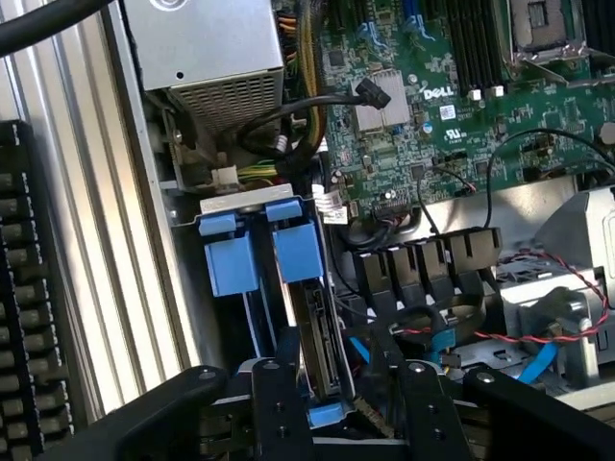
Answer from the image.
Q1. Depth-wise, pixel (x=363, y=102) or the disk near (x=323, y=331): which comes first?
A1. Looks like the disk near (x=323, y=331).

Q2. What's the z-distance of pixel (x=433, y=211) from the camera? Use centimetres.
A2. Maybe 34.3 cm.

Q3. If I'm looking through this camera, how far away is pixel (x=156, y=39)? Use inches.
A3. 6.4 in or so.

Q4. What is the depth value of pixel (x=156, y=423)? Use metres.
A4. I'd say 0.082 m.

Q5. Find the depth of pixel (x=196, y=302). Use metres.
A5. 0.202 m, roughly.

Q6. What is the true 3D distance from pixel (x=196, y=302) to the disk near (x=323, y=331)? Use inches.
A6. Roughly 2.7 in.

